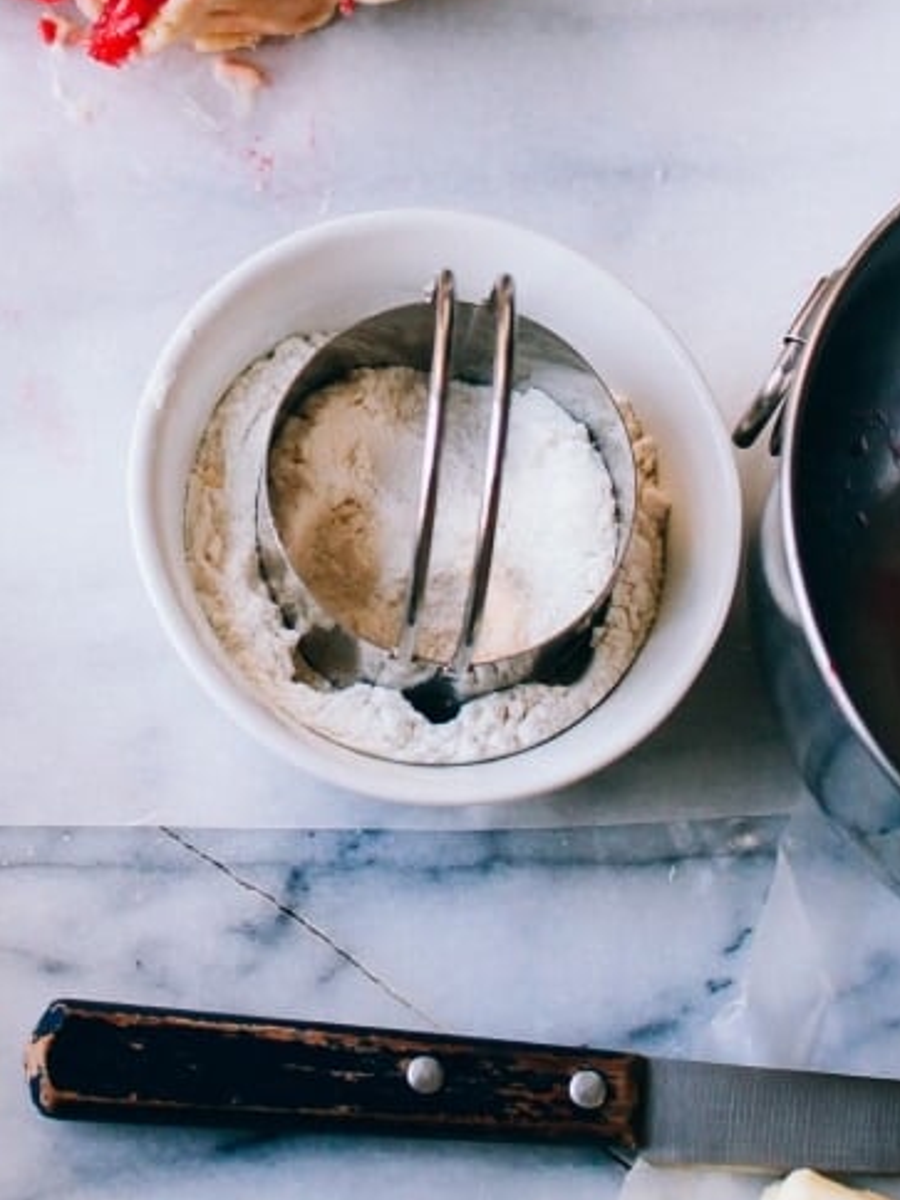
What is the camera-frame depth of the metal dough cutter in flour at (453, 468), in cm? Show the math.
Edge pixels: (442, 272), (442, 723)
True size parallel to the image plane ~ 7.4 cm
Size in pixels = 723 - 272 = 451 px
Focal length ~ 3880 px
Distance from the camera = focal length * true size / size in pixels = 3880 * 7.4 / 451 = 63.7 cm
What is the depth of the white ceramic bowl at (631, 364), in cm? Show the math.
Edge pixels: (128, 510), (744, 510)
True size parallel to the image plane ~ 10.4 cm
Size in pixels = 744 - 128 = 616 px
Distance from the camera = focal length * true size / size in pixels = 3880 * 10.4 / 616 = 65.5 cm
